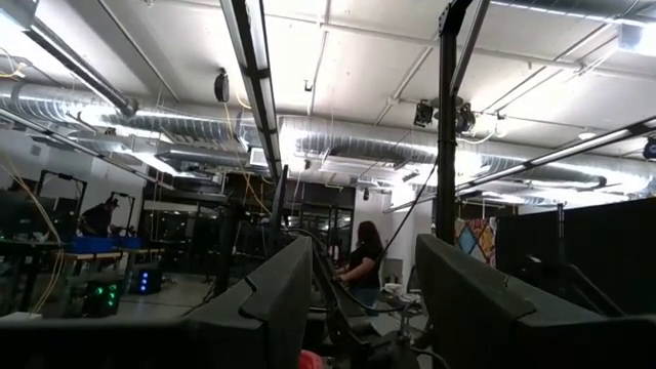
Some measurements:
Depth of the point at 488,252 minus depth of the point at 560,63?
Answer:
0.69 m
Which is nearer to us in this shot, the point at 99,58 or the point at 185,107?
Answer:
The point at 99,58
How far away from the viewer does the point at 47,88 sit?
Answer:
4.00 m
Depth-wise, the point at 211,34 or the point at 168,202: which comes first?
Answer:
The point at 211,34
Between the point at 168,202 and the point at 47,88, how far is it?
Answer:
2.26 m
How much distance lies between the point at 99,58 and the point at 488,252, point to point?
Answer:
4.70 m
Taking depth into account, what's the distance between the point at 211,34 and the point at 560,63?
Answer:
3.13 m
